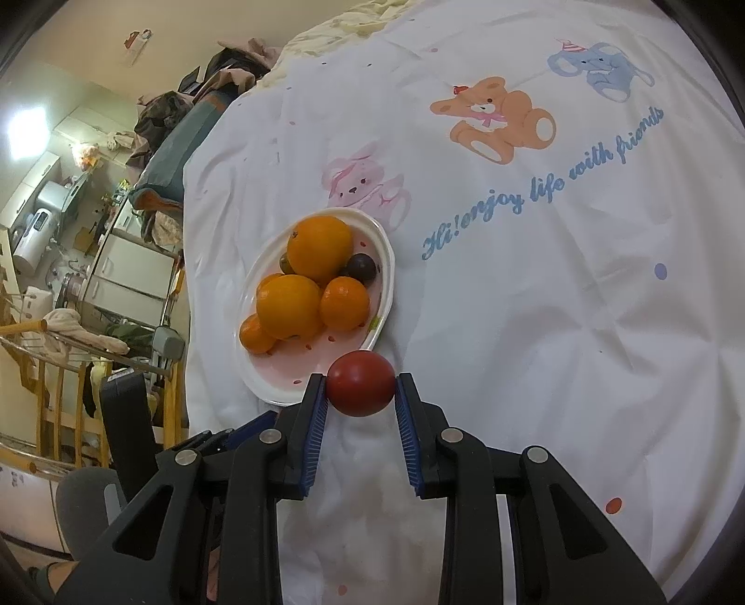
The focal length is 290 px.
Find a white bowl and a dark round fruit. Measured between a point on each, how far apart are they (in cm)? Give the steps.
White bowl: at (278, 377), depth ≈ 26.2 cm
Dark round fruit: at (361, 381), depth ≈ 11.2 cm
Gap across the image ≈ 8.7 cm
Depth gap = 26.2 - 11.2 = 15.0 cm
Straight-line distance = √(gap across the image² + depth gap²) = √(8.7² + 15.0²) = 17.3 cm
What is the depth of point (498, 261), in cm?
16.8
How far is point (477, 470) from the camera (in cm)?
6.2
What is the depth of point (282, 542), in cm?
18.9
